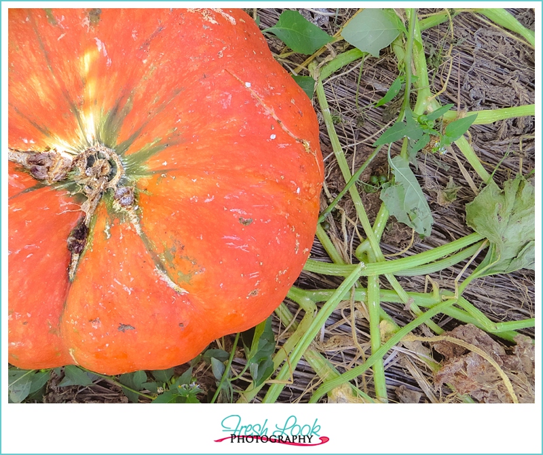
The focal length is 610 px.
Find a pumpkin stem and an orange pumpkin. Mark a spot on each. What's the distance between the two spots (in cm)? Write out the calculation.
Pumpkin stem: at (81, 173), depth ~ 63.7 cm
Orange pumpkin: at (152, 185), depth ~ 64.4 cm
Offset across the image ~ 7.4 cm
Depth offset = 64.4 - 63.7 = 0.7 cm
Straight-line distance = sqrt(offset across the image**2 + depth offset**2) = sqrt(7.4**2 + 0.7**2) = 7.4 cm
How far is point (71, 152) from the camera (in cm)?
64.7
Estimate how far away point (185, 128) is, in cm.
64.5
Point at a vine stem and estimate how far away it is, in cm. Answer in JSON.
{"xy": [379, 352], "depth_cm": 85.9}
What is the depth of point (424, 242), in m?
0.933
